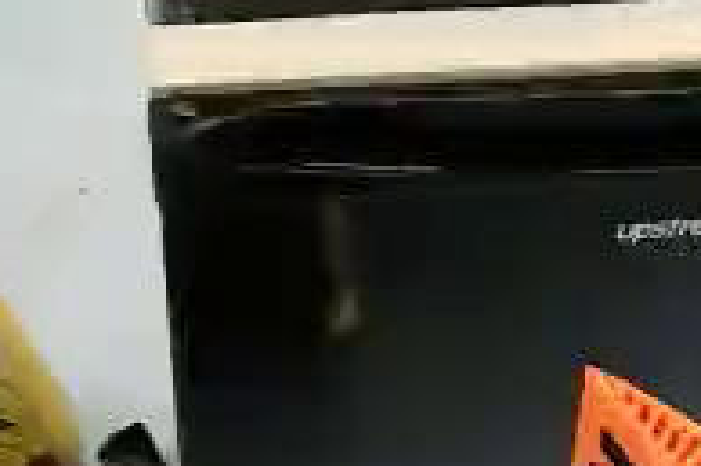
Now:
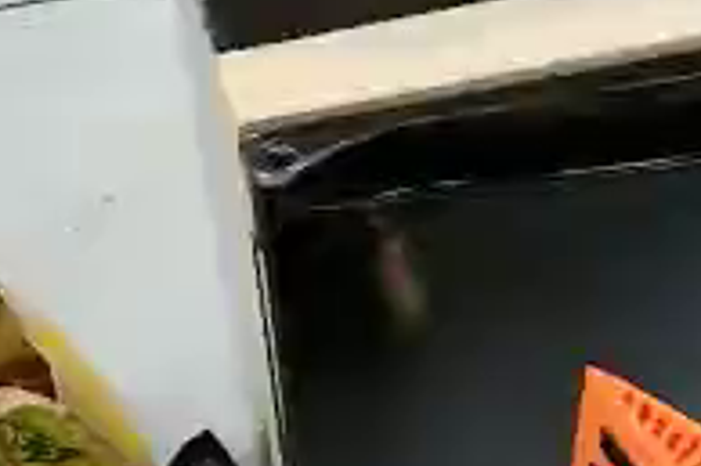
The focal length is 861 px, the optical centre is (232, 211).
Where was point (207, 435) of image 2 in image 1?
[138, 427]
